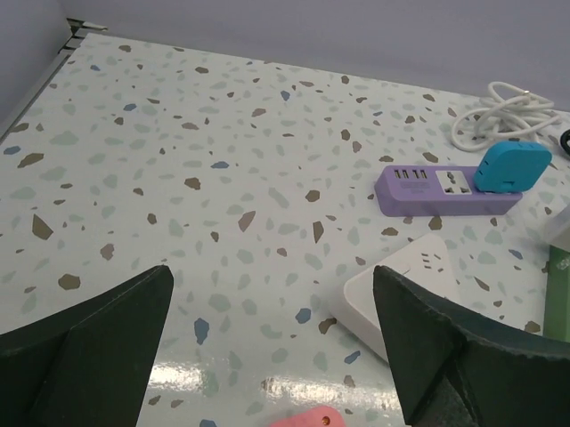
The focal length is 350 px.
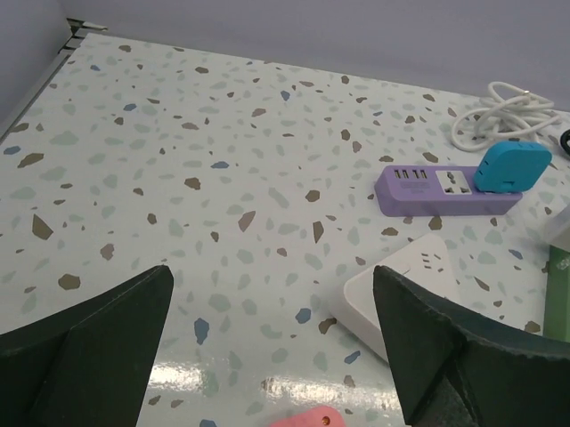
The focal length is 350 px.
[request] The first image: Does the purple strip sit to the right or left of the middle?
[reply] Right
